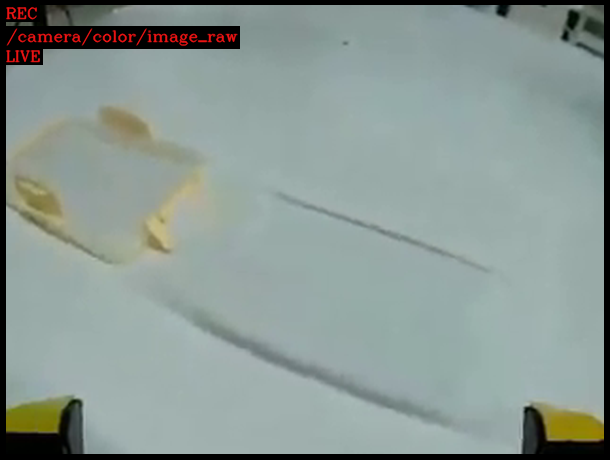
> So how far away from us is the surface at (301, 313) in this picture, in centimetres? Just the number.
21.0
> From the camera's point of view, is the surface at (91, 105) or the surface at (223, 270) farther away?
surface at (91, 105)
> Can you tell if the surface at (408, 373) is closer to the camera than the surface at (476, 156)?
yes
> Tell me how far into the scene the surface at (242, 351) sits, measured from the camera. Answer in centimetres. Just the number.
19.2
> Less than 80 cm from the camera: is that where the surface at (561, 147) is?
yes
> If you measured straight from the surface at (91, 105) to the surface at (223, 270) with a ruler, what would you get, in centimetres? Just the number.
27.0
